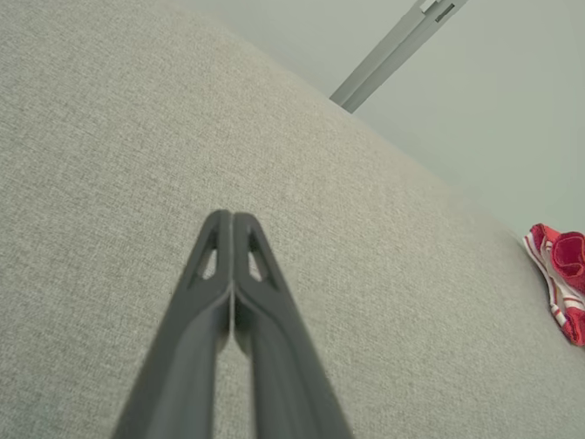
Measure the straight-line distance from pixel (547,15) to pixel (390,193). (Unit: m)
0.563 m

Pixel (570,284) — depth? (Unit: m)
0.519 m

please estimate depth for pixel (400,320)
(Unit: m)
0.300 m

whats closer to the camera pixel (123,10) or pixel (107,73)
pixel (107,73)

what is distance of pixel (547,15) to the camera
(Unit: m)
0.750 m

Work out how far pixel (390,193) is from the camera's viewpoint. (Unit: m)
0.409 m

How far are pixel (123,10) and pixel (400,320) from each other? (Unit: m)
0.302 m

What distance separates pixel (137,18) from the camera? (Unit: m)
0.312 m

